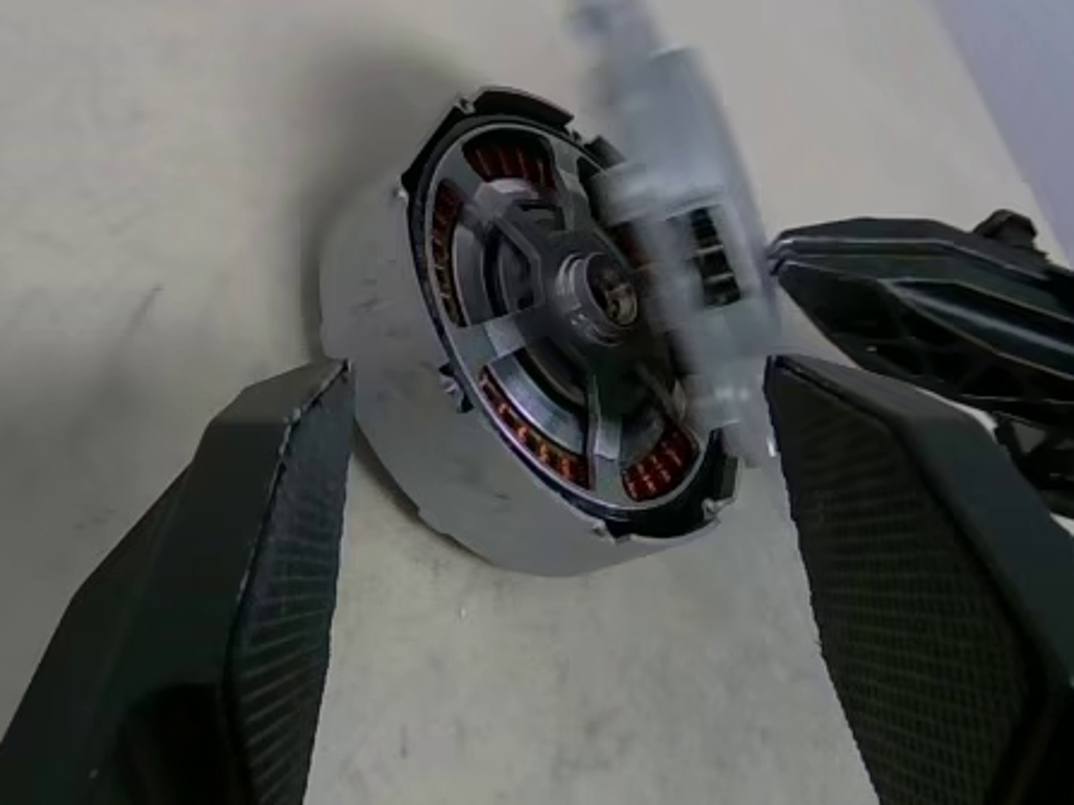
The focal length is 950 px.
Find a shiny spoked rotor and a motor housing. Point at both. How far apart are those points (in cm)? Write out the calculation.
Shiny spoked rotor: at (534, 366), depth ≈ 15.1 cm
Motor housing: at (400, 424), depth ≈ 14.7 cm
Gap across the image ≈ 2.3 cm
Depth gap = 15.1 - 14.7 = 0.4 cm
Total distance = √(gap across the image² + depth gap²) = √(2.3² + 0.4²) = 2.3 cm
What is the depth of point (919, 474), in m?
0.07
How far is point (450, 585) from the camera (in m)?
0.15
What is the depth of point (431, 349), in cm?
14.1
